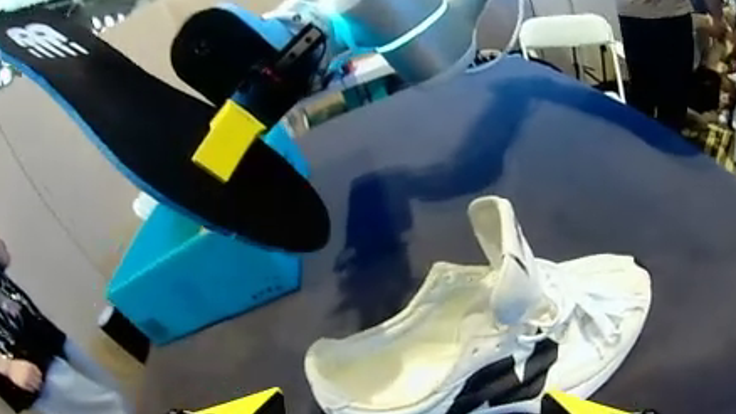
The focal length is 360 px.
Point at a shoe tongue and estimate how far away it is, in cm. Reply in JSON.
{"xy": [516, 285], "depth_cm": 18.1}
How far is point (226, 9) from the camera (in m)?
0.171
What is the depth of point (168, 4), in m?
1.565
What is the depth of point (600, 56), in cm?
147.5
